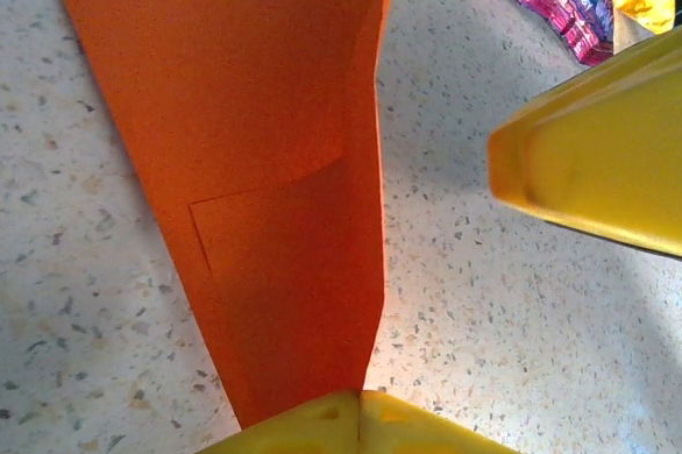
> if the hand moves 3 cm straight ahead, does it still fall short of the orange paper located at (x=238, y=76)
Yep.
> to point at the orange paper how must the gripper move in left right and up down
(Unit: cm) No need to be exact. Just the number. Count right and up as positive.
-3, +6
